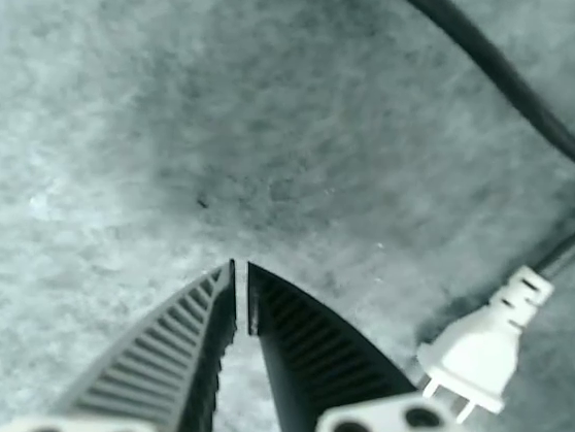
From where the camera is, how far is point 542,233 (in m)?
0.123

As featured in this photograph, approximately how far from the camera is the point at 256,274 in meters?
0.118

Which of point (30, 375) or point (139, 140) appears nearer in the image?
point (139, 140)

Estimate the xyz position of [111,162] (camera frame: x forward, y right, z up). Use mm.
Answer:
(129, -49, 15)

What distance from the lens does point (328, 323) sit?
0.100m

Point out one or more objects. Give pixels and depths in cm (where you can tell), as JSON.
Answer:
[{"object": "plug", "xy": [476, 356], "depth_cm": 12.6}, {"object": "cord", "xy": [569, 248]}]

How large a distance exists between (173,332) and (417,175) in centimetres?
7.1

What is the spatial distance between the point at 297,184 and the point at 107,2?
0.066 meters

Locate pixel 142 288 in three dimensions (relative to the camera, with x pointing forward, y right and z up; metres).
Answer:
(0.141, -0.044, -0.022)

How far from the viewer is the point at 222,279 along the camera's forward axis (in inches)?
4.58

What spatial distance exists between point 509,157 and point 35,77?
0.125 m

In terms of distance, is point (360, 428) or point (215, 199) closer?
point (360, 428)

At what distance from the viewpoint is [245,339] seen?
5.64 inches

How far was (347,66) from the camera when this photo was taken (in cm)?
11.4

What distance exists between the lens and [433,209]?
12.4 centimetres

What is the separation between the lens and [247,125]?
0.122 metres

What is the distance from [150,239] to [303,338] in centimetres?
6.1
